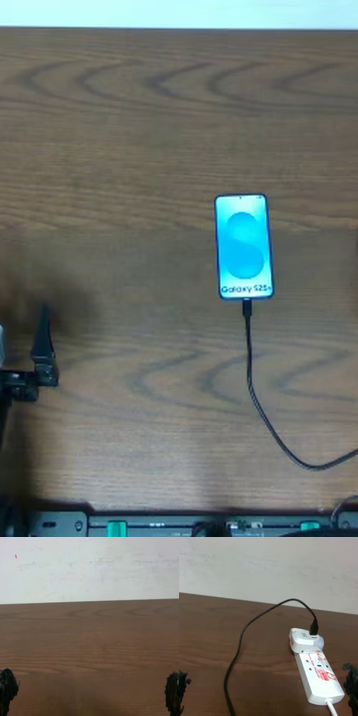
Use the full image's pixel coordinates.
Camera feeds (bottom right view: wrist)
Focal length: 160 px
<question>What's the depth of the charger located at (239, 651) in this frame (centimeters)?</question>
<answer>34.9 centimeters</answer>
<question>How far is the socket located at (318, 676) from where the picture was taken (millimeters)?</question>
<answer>288 millimeters</answer>
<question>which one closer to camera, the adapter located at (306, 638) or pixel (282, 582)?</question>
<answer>the adapter located at (306, 638)</answer>
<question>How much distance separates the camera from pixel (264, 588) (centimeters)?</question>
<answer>57.7 centimeters</answer>
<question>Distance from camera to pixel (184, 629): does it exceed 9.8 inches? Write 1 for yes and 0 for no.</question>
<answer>1</answer>
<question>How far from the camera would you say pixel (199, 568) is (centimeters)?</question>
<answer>53.1 centimeters</answer>
